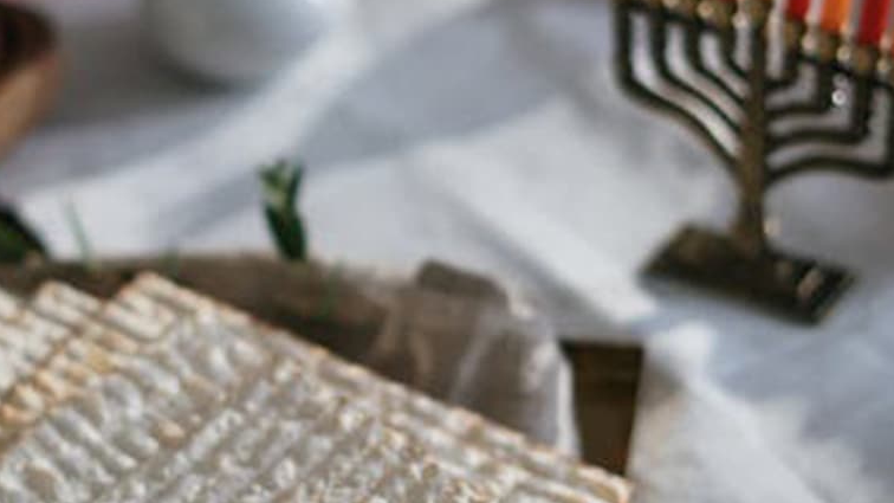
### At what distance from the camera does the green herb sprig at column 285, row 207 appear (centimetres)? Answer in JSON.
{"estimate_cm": 114.8}

